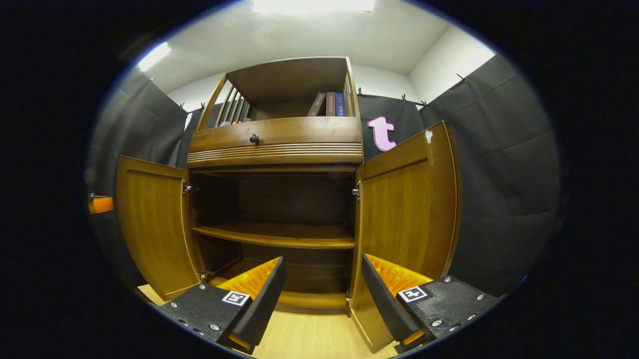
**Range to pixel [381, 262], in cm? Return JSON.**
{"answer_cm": 11.9}

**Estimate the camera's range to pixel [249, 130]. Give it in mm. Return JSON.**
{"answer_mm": 431}

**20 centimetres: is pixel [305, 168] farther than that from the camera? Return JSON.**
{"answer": true}

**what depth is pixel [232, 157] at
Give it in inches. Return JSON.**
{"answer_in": 16.4}

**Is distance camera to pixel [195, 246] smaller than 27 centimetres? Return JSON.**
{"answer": false}

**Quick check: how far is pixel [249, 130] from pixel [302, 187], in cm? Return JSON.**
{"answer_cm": 47.6}

